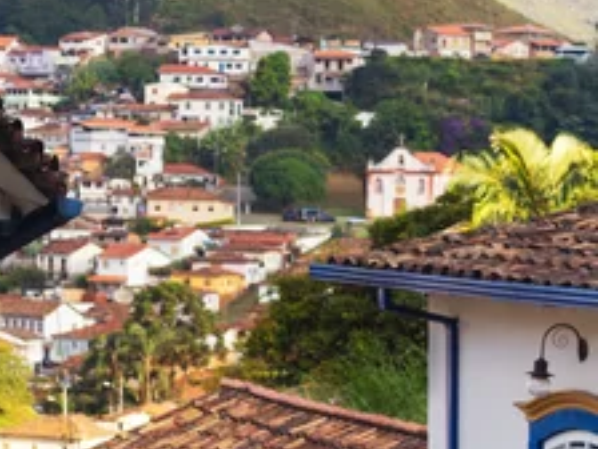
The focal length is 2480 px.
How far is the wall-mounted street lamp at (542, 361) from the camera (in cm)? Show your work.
Endpoints: (528, 386), (588, 341)
Physical span: about 33.3 cm
Apparent span = sqrt((588 - 528)^2 + (386 - 341)^2) = 75 px
Distance from the camera = focal length * physical span / apparent span = 2480 * 33.3 / 75 = 1101.1 cm
